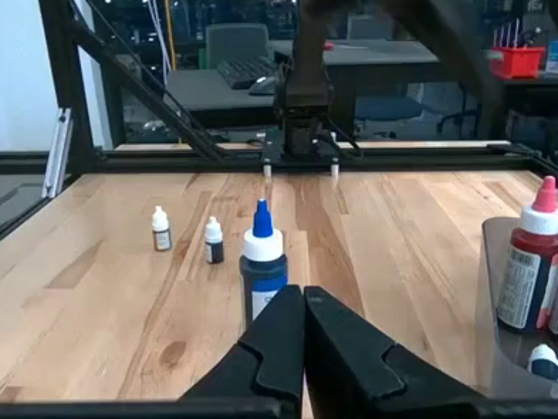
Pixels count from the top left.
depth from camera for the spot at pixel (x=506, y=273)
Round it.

14 inches.

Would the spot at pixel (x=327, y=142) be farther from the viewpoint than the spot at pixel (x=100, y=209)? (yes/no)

Yes.

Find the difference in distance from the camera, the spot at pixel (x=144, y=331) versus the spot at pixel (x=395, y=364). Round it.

12 inches.

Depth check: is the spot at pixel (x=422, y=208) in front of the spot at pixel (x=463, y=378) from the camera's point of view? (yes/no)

No.

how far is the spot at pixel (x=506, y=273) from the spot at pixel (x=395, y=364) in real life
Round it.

13 inches.

